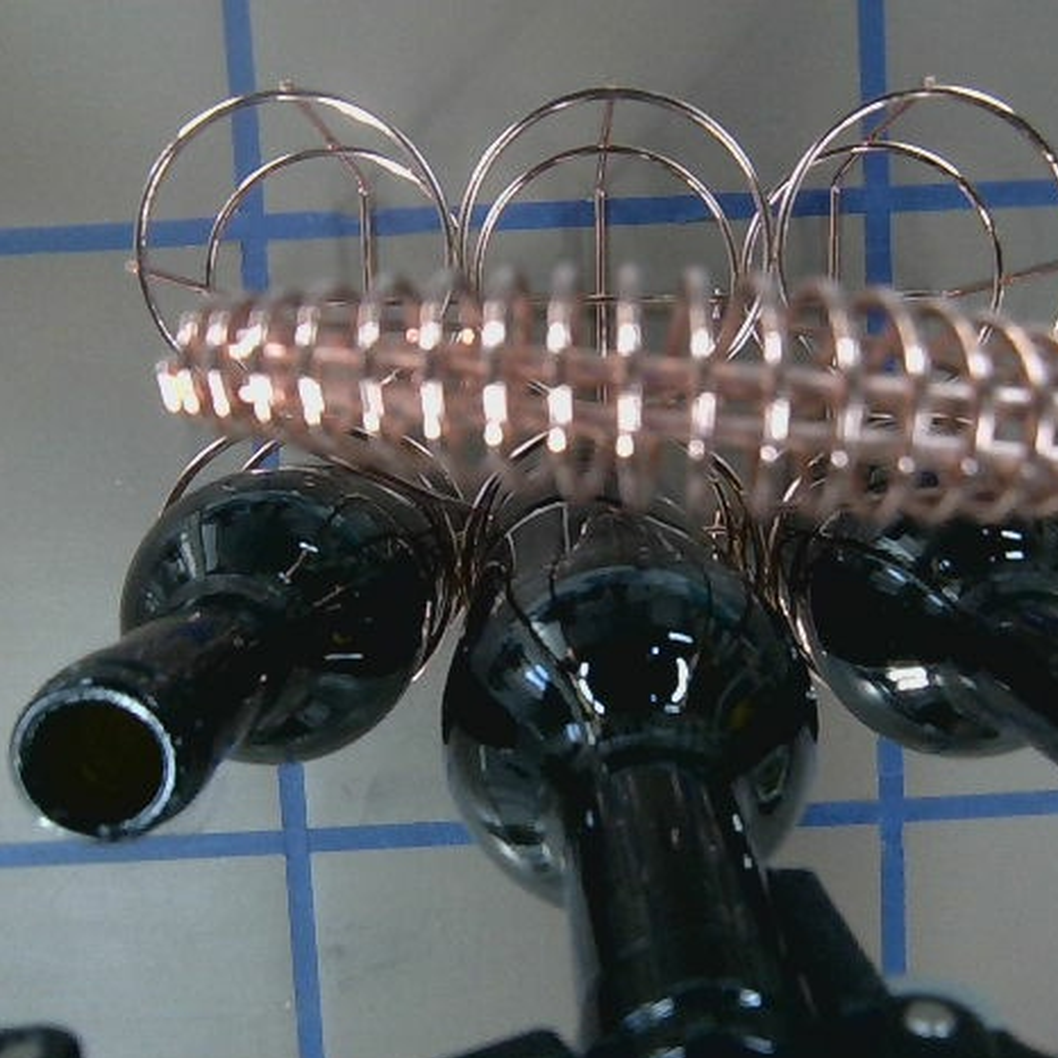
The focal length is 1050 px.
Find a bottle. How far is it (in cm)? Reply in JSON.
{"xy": [287, 589], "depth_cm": 22.0}
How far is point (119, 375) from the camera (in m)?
0.40
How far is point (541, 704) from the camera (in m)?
0.18
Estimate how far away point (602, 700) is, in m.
0.18
